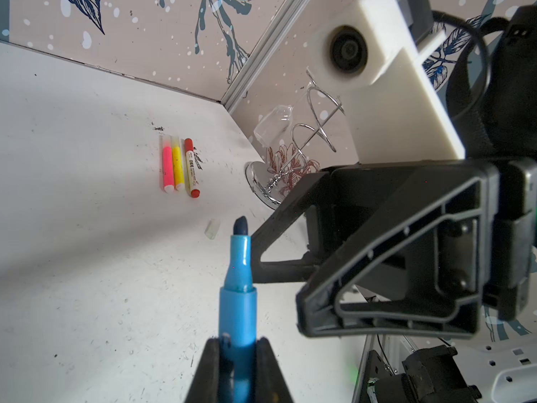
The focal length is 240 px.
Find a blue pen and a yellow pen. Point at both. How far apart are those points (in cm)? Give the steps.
Blue pen: at (238, 292), depth ≈ 8.8 cm
Yellow pen: at (178, 172), depth ≈ 42.2 cm
Difference across the image ≈ 13.5 cm
Depth difference = 42.2 − 8.8 = 33.4 cm
Total distance = √(difference across the image² + depth difference²) = √(13.5² + 33.4²) = 36.0 cm
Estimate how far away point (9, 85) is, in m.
0.32
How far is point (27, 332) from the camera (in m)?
0.20
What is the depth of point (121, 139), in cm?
39.9
